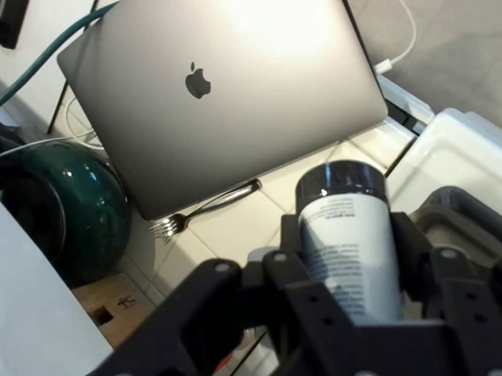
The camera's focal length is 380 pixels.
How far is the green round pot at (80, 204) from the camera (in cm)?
54.6
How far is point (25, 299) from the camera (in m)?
0.335
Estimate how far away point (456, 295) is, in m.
0.097
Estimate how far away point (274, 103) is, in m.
0.416
